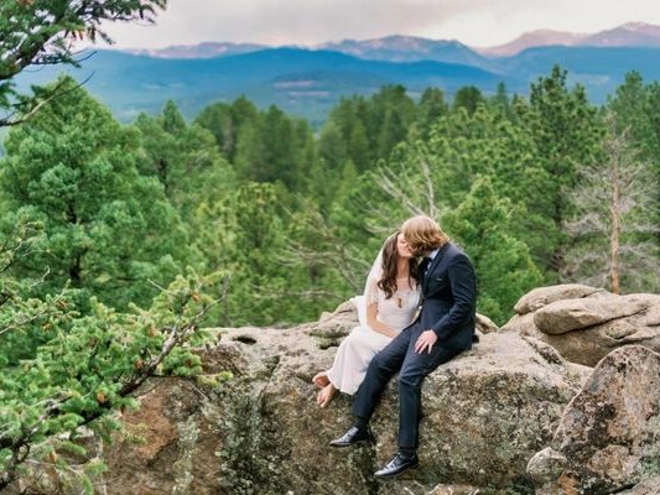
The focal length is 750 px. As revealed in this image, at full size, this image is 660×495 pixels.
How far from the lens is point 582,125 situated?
3056 centimetres

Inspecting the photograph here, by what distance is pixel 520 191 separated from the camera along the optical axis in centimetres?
3053

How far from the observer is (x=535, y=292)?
15.9 metres

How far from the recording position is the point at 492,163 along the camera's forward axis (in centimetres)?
3048

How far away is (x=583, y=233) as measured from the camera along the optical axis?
1170 inches

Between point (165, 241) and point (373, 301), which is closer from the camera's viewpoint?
point (373, 301)

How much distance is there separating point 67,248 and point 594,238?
2143 centimetres

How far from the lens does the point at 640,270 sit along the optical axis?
96.1ft

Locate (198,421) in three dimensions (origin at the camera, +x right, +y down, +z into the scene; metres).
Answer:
(-1.67, 2.22, 9.65)

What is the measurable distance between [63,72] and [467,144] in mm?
19432

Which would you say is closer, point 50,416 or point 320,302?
point 50,416

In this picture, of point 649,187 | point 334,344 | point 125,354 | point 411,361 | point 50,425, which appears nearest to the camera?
point 50,425

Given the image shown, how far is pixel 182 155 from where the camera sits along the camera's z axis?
1494 inches

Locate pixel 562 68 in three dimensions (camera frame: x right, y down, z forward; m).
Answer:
(9.64, -7.41, 31.01)

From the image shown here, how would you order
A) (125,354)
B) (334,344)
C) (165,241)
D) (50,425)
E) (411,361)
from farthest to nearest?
(165,241), (334,344), (411,361), (125,354), (50,425)

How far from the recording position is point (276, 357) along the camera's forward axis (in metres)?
9.81

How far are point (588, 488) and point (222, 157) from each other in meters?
56.2

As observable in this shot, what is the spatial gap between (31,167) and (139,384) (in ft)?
46.9

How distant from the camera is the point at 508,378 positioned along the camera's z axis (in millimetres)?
8212

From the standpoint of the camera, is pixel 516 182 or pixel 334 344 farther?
pixel 516 182

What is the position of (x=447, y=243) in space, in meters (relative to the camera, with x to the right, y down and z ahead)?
(1.31, -0.05, 8.37)

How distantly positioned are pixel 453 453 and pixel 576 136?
970 inches

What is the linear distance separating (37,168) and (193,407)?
1165 centimetres
